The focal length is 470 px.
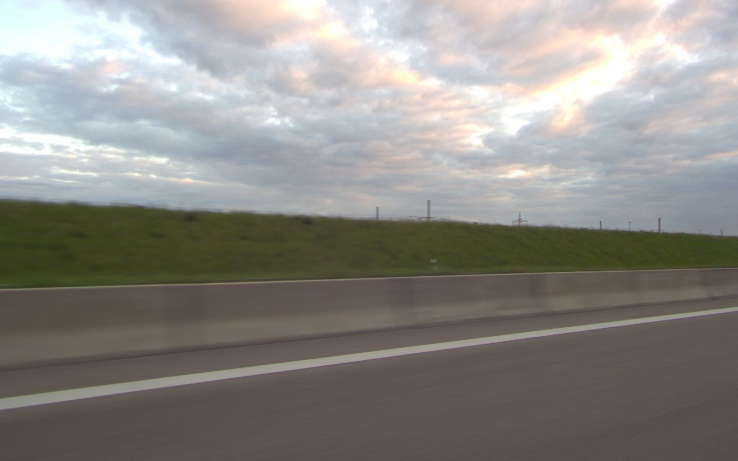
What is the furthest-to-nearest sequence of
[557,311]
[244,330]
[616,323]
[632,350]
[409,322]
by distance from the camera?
[557,311]
[616,323]
[409,322]
[632,350]
[244,330]

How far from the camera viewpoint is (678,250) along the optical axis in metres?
59.7

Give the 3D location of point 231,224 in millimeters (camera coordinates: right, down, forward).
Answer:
(-9306, -411, 31430)

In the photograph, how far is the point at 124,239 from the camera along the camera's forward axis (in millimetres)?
26152

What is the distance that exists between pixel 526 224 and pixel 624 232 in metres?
17.0

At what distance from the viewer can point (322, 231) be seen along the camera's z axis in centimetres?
3440

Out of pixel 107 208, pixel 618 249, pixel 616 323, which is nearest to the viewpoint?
pixel 616 323

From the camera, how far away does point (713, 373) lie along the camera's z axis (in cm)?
565

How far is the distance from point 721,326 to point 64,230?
2840 cm

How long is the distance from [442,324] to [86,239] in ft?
79.0

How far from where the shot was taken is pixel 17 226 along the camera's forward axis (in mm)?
24120

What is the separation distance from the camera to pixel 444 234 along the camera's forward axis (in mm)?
41115

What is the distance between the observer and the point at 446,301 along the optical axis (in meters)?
8.38

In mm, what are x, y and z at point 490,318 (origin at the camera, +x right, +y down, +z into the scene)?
(2224, 1547, 8673)

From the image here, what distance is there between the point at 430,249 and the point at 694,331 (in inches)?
1163

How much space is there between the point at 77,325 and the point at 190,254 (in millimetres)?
22961

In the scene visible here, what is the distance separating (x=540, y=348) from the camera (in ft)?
21.6

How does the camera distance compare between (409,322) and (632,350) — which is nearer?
(632,350)

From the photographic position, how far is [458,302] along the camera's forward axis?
8.53 meters

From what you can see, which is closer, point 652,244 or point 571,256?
point 571,256

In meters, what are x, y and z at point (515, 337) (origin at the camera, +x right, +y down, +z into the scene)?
(2.22, 1.57, 7.22)

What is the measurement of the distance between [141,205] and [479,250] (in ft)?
87.4

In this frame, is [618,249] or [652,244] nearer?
[618,249]
